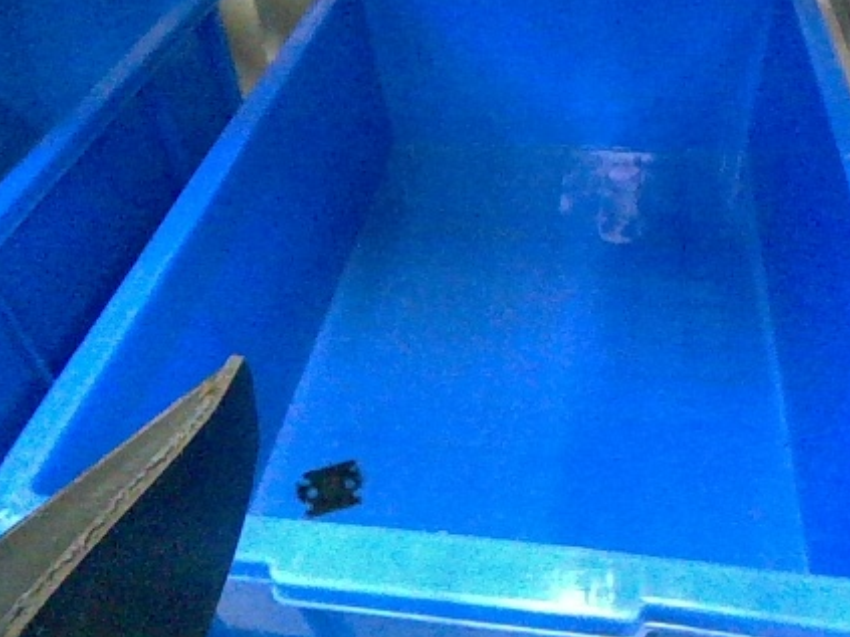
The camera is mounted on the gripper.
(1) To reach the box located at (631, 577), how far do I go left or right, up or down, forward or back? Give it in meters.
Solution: 0.029 right, 0.149 down, 0.080 forward
